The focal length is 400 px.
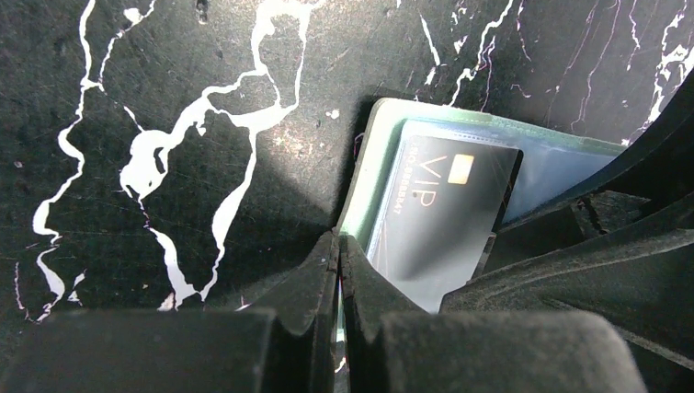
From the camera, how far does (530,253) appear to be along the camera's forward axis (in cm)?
16.6

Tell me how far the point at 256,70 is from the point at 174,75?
0.072ft

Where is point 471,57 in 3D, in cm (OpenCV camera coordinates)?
(4.5, -5.0, 14.3)

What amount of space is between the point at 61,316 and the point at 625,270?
0.133 metres

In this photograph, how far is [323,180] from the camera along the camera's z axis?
5.40 inches

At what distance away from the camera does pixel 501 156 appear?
156mm

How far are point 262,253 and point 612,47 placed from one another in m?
0.175

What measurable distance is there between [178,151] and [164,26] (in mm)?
33

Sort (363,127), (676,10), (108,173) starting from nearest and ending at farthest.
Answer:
(108,173) < (363,127) < (676,10)

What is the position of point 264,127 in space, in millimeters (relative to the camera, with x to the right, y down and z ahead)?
(-25, -21, 120)

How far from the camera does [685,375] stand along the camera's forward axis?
115 mm

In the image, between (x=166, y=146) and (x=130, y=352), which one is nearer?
(x=130, y=352)

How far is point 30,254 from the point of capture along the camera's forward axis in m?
0.106

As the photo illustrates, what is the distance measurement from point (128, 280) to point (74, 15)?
0.075 m

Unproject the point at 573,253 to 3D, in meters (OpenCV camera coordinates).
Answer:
(0.068, 0.017, 0.119)

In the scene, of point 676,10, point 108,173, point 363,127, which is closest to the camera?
point 108,173

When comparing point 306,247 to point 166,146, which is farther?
point 306,247

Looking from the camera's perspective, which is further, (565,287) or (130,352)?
(565,287)

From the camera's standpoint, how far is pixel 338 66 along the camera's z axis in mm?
122

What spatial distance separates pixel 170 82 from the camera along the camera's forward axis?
10.3 cm

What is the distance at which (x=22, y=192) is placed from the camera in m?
0.099

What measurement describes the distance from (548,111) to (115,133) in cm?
16.7

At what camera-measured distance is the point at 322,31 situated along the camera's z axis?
0.379ft
